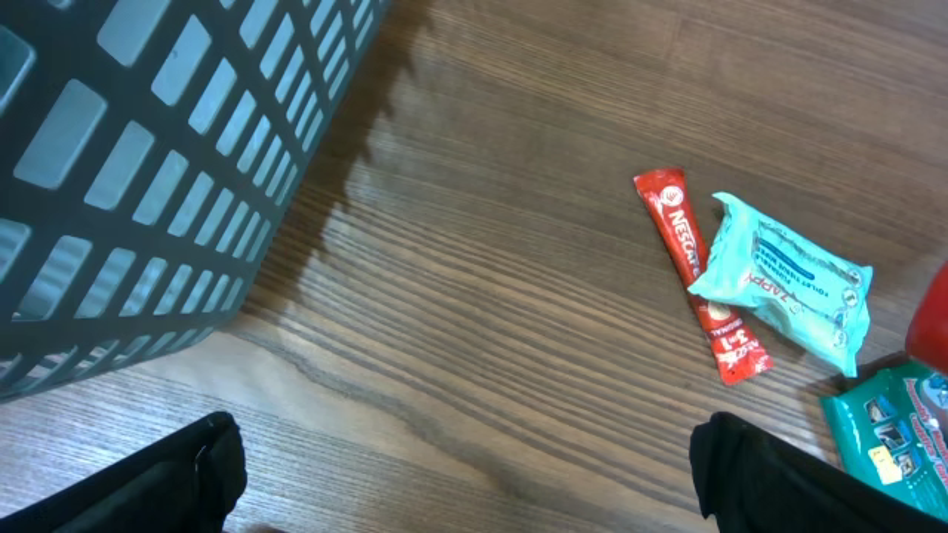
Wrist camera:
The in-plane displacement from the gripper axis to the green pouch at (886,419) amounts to 26.9 centimetres to the right and 15.5 centimetres down.
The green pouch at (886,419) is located 35.3 centimetres from the end effector's fingertips.
